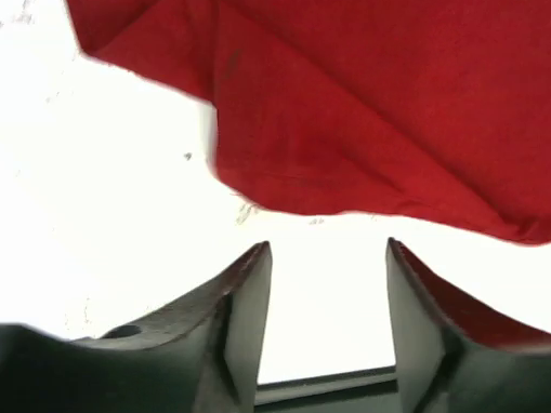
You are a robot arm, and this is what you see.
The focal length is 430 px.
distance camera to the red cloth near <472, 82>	10 inches
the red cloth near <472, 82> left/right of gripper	Right
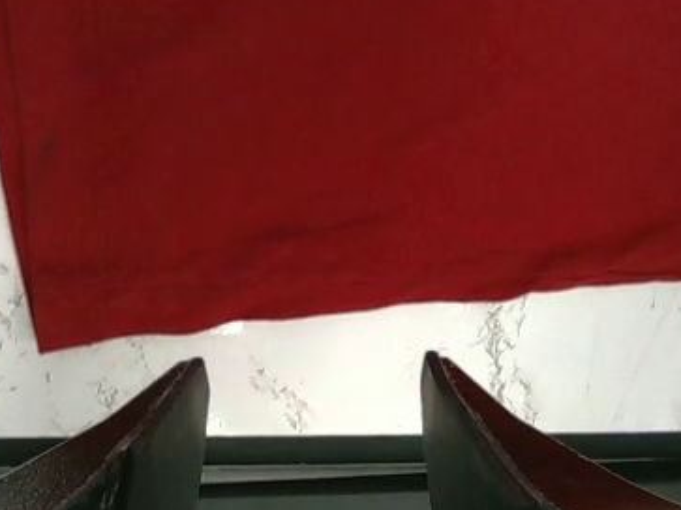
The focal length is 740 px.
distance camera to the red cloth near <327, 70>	10 inches
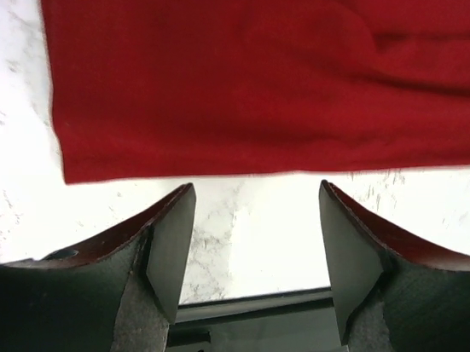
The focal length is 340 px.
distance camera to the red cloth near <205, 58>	8 inches
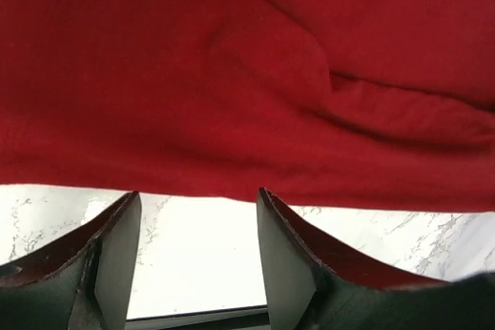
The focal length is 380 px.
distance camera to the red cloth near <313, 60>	9 inches
